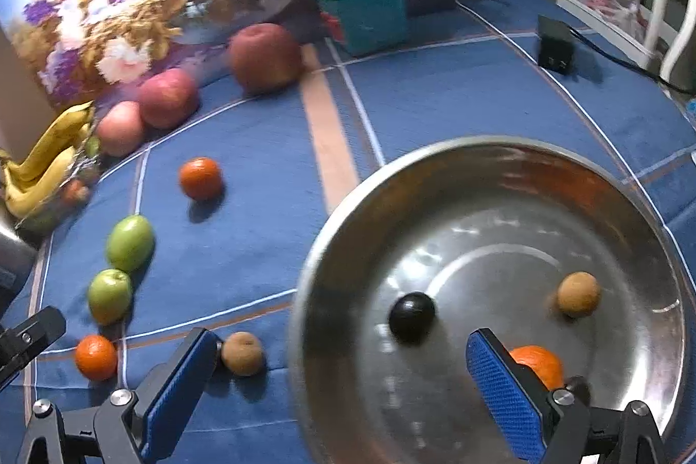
<question>How much is the width of the dark round fruit at (413, 313) in m? Tell me briefly.</question>
<answer>In reality, the dark round fruit at (413, 313) is 0.022 meters wide.</answer>
<question>What distance separates the brown fruit at (242, 352) from the camera in m? Tell me briefly.</question>
<answer>The estimated depth of the brown fruit at (242, 352) from the camera is 0.164 meters.</answer>
